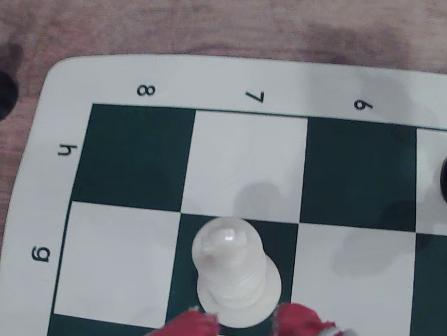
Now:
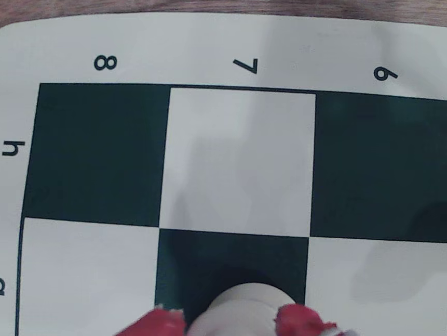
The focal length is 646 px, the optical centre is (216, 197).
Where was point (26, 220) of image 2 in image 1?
[73, 203]
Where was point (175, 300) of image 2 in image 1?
[189, 268]
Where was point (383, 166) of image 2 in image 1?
[359, 172]
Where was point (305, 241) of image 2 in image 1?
[295, 226]
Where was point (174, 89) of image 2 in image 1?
[198, 112]
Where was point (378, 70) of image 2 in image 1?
[357, 102]
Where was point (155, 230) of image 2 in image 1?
[177, 214]
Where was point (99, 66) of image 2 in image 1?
[141, 92]
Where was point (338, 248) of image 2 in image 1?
[322, 232]
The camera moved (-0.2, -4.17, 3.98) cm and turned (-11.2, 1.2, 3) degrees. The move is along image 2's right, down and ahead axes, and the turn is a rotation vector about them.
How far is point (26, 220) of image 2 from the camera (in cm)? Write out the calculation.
In image 1: (73, 203)
Lens distortion: too large to triangulate
Depth ≈ 16.5 cm
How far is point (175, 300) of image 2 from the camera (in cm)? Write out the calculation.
In image 1: (189, 268)
Lens distortion: small
Without the rotation = (189, 268) rotated by (11.2, -1.2, -3) degrees = (176, 143)
Disparity in y = 143 − 300 = -157 px
Pixels from centre = 143 − 197 = -54 px
Depth = (focal length × move down − pixels from centre × move ahead) / disparity = (646 × (-4.17) − (-54) × 3.98) / (-157) = (-2693.82 − (-214.92)) / (-157) = -2478.9 / (-157) = 15.8 cm
